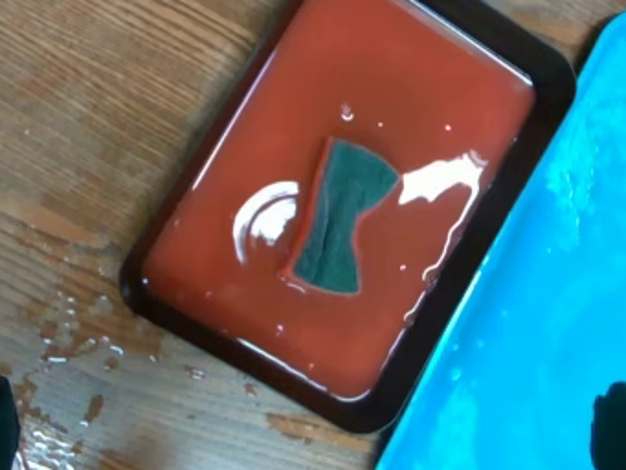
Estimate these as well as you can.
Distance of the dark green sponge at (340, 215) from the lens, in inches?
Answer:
15.2in
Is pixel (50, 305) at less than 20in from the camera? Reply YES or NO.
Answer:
YES
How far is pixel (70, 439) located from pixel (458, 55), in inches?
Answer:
13.7in
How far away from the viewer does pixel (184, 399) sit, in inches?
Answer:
15.1in
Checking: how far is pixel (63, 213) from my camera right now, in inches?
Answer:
14.4in
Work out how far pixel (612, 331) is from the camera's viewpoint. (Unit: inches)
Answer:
16.6in
